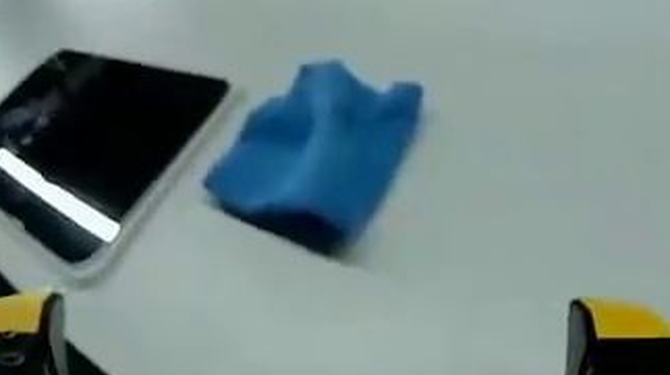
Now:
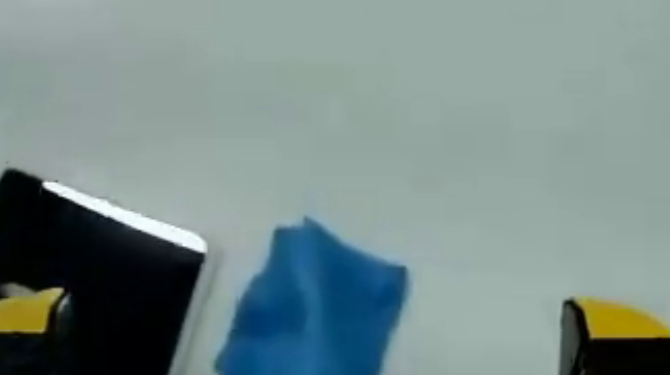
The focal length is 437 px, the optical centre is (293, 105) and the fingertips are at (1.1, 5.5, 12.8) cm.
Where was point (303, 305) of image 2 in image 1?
[313, 116]
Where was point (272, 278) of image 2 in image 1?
[288, 99]
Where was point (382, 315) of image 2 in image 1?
[394, 126]
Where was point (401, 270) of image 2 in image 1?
[416, 88]
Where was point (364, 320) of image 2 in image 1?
[373, 127]
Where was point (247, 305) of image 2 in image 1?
[256, 120]
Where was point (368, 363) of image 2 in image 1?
[375, 174]
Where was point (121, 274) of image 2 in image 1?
[137, 107]
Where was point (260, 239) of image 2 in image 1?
[281, 83]
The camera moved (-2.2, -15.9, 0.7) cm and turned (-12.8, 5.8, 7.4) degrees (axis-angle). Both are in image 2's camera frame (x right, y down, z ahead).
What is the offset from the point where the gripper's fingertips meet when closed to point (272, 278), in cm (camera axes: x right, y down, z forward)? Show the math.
In image 1: (288, 99)
Lens distortion: small
Without the rotation = (288, 99) rotated by (12.8, -5.8, -7.4) degrees = (235, 3)
Shift in y = 3 − 278 = -275 px
Pixels from centre = 3 − 105 = -102 px
Depth = (focal length × move down − pixels from centre × move ahead) ÷ shift = (437 × (-15.9) − (-102) × 0.7) ÷ (-275) = (-6948.3 − (-71.4)) ÷ (-275) = -6876.9 ÷ (-275) = 25.0 cm
Right of the camera ≈ -1.3 cm
Down from the camera ≈ 10.5 cm
From the fingertips = (right, down, depth) − fingertips = (-1.3, 10.5, 25.0) − (1.1, 5.5, 12.8) = (-2.4, 5.0, 12.2) cm
If I closed now, would that point be between the fingertips? no
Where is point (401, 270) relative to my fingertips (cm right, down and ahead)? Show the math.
In image 1: (416, 88)
Lens distortion: large, but it has little effect on this depth
Without the rotation = (416, 88) rotated by (12.8, -5.8, -7.4) degrees = (363, -24)
Shift in y = -24 − 270 = -294 px
Pixels from centre = -24 − 105 = -129 px
Depth = (focal length × move down − pixels from centre × move ahead) ÷ shift = (437 × (-15.9) − (-129) × 0.7) ÷ (-294) = (-6948.3 − (-90.3)) ÷ (-294) = -6858 ÷ (-294) = 23.3 cm
Right of the camera ≈ 6.2 cm
Down from the camera ≈ 9.5 cm
From the fingertips = (right, down, depth) − fingertips = (6.2, 9.5, 23.3) − (1.1, 5.5, 12.8) = (5.1, 4.0, 10.5) cm
If I closed now, would that point be between the fingertips? no
